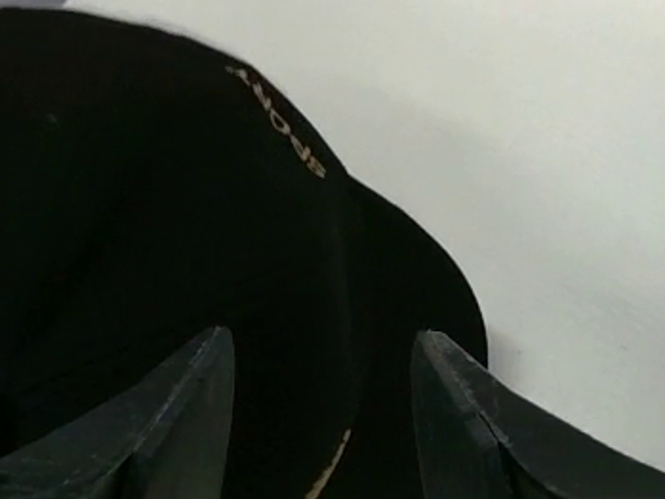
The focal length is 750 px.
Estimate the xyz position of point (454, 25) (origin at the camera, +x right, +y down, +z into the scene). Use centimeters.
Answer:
(7.5, -13.8, 46.0)

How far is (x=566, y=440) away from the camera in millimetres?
87

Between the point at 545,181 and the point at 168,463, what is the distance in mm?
345

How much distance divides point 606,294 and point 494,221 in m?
0.069

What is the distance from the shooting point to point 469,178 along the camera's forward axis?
1.378ft

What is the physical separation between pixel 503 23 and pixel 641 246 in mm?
161

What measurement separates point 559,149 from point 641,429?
152mm

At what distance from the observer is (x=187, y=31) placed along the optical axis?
1.707 feet

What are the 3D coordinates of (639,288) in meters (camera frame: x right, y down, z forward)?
(0.152, 0.019, 0.372)

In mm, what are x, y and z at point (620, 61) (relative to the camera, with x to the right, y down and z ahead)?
(161, -105, 419)

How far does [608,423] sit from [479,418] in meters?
0.289

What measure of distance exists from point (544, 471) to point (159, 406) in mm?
51

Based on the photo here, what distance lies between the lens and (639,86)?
411 mm

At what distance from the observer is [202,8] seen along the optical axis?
525 millimetres

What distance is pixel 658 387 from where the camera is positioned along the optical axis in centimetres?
35.4

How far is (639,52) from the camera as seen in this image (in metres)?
0.417

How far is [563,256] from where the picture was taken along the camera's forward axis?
389 mm

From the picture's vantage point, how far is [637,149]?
0.398 m
